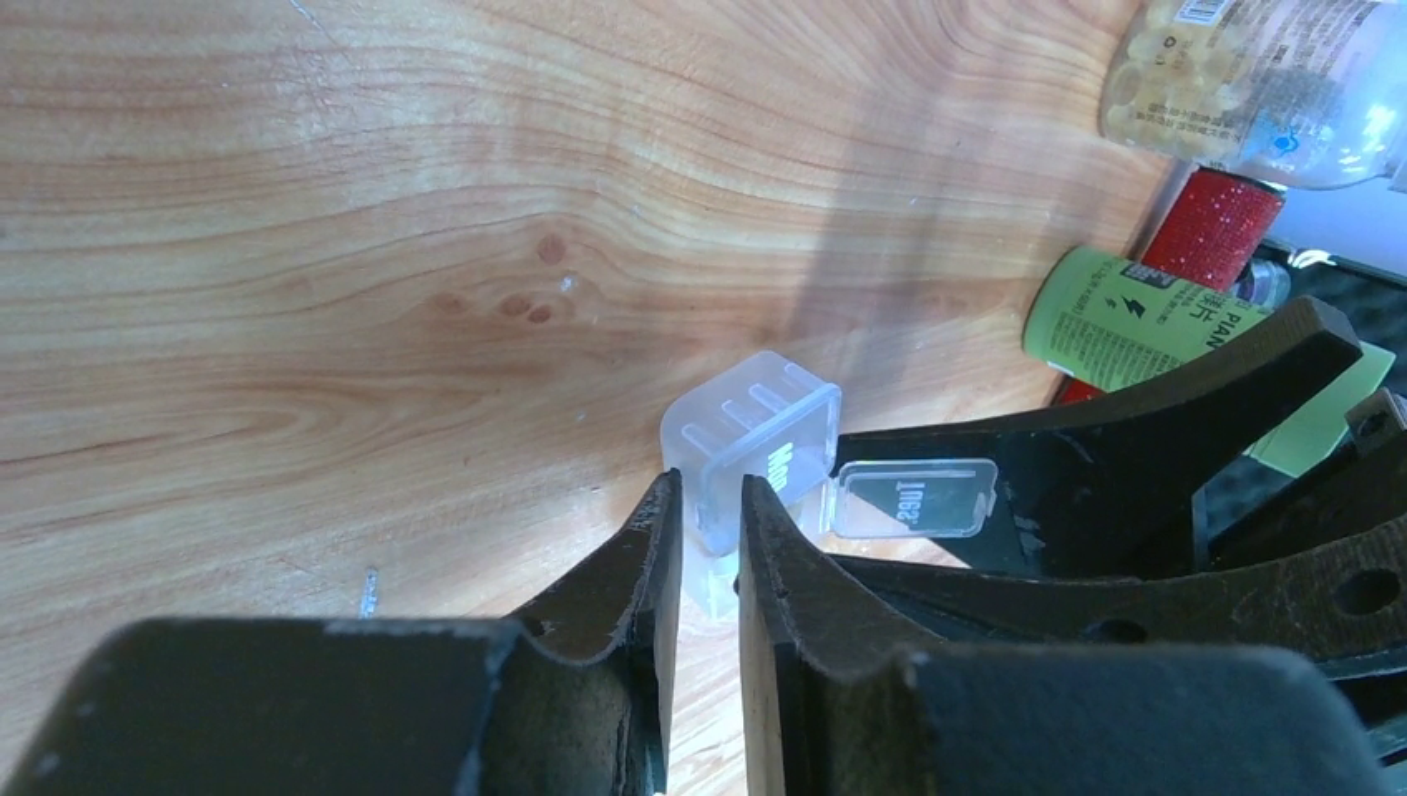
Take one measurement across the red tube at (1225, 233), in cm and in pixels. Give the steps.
Real size ≈ 4.0 cm
Endpoints: (1175, 204), (1253, 250)
Size in pixels = √((1253 - 1175)² + (250 - 204)²) = 91 px
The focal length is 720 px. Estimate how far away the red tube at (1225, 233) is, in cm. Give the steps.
Distance from the camera = focal length × real size / size in pixels = 720 × 4.0 / 91 = 31.6 cm
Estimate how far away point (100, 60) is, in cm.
6.9
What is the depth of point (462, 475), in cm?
12.5
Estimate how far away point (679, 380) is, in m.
0.154
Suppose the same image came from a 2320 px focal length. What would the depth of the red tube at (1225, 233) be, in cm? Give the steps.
Distance from the camera = focal length × real size / size in pixels = 2320 × 4.0 / 91 = 102.0 cm
